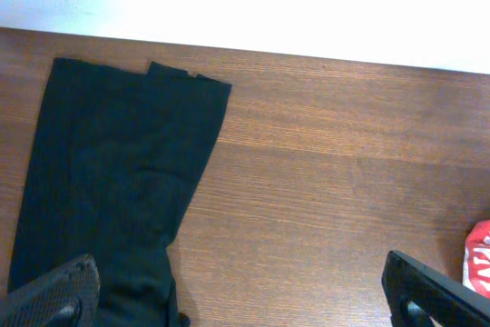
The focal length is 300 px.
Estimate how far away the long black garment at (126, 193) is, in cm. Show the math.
Real size ~ 22.4 cm
Opposite edges: (27, 176), (187, 205)
Apparent size = sqrt((187 - 27)**2 + (205 - 176)**2) = 163 px
Distance = focal length * real size / apparent size = 300 * 22.4 / 163 = 41.2 cm
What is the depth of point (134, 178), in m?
0.401
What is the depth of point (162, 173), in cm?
40.4
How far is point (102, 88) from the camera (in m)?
0.426
